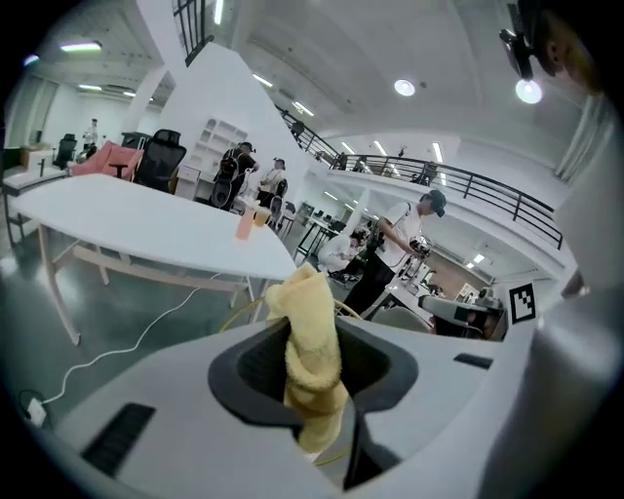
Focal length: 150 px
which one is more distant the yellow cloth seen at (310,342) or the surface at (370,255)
the surface at (370,255)
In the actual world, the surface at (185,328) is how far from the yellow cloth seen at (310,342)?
about 1.10 meters
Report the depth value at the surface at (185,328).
about 0.68 meters
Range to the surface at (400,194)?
about 3.66 meters
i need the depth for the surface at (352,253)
about 2.54 meters
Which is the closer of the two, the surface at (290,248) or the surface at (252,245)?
the surface at (252,245)
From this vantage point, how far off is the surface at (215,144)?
about 2.44 meters
